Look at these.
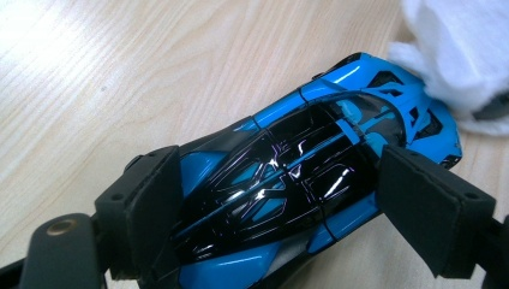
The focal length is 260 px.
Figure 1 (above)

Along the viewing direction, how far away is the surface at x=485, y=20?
about 11.1 centimetres
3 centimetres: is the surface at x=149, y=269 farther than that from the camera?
yes
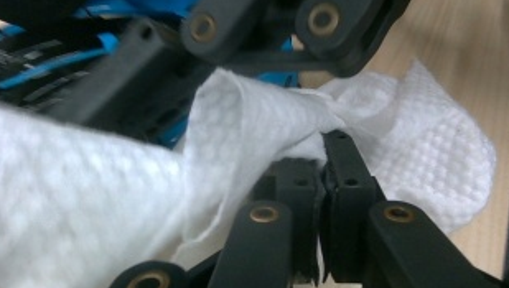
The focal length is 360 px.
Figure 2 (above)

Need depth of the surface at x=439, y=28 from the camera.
about 17.1 centimetres
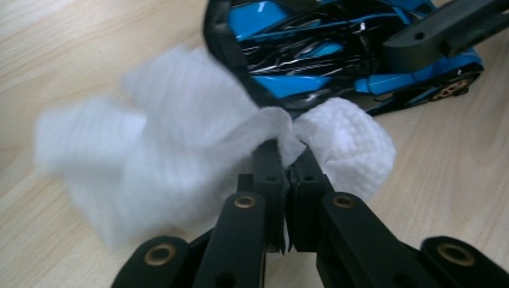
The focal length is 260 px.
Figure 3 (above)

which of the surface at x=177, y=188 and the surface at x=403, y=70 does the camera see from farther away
the surface at x=403, y=70
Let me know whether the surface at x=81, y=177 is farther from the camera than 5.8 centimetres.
yes
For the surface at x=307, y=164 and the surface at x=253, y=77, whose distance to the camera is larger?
the surface at x=253, y=77
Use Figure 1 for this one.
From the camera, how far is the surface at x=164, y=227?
about 7.4 centimetres
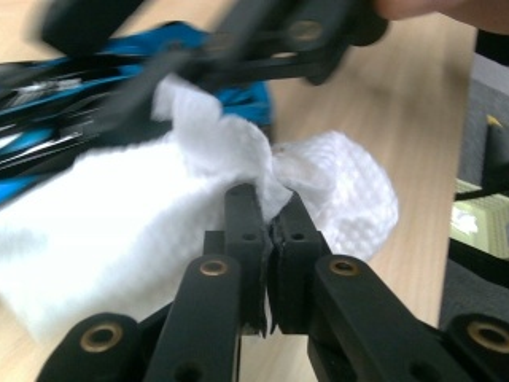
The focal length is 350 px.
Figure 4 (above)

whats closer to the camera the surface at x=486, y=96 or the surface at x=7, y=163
the surface at x=7, y=163
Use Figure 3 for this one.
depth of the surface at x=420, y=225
about 11.7 centimetres
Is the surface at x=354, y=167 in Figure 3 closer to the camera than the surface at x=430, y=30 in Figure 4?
yes
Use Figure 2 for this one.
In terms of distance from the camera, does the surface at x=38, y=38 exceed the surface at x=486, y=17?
no
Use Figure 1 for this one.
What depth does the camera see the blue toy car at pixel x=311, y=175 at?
about 9.5 centimetres
